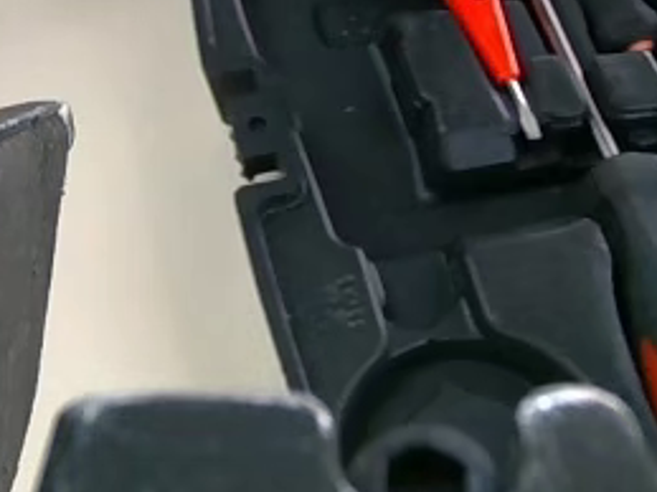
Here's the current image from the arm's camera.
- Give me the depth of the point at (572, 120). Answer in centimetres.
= 25.5
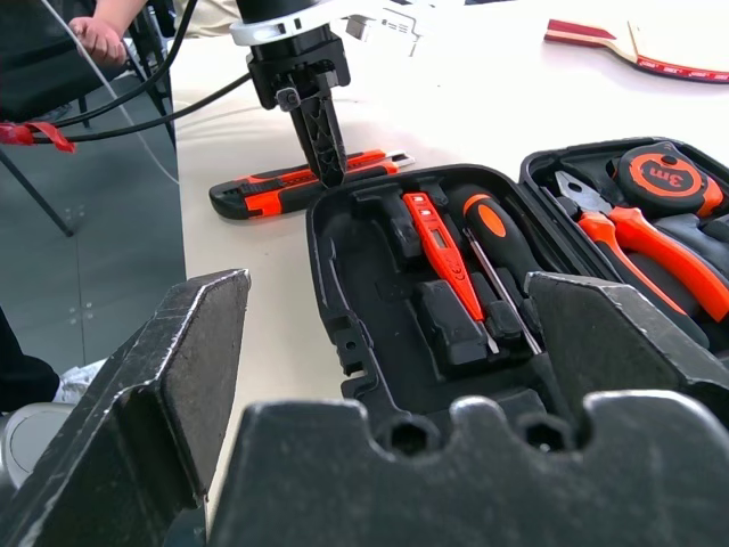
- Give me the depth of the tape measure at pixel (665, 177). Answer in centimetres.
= 29.0
